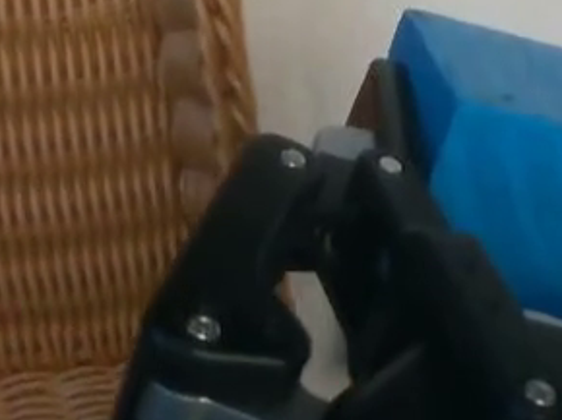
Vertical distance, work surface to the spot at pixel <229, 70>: 6cm.
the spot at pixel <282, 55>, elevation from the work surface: 0cm.
